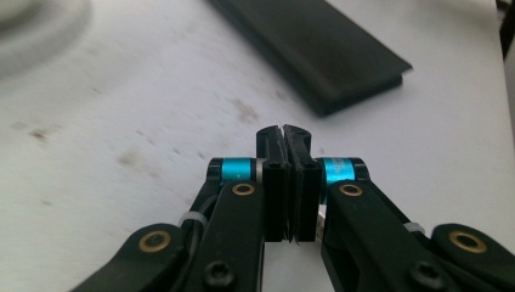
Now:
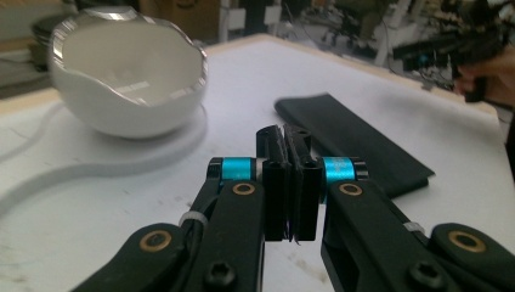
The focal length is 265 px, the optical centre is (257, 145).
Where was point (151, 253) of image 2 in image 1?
on the gripper
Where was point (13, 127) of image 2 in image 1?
out of view
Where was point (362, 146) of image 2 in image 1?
[318, 34]
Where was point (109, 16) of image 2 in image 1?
out of view
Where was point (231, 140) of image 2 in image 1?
[129, 35]
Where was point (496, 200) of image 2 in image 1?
[482, 98]
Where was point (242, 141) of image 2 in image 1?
[146, 36]
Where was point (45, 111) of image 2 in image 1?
out of view
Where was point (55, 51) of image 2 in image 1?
out of view
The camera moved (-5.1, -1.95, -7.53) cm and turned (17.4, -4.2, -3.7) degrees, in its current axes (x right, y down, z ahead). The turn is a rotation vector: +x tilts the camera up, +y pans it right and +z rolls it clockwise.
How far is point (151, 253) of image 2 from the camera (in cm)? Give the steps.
Match in image 1: it moves with the camera, so can't triangulate
Estimated depth ≈ 5.4 cm
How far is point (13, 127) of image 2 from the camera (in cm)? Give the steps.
Match in image 1: out of view, so can't triangulate
Estimated depth ≈ 27.6 cm
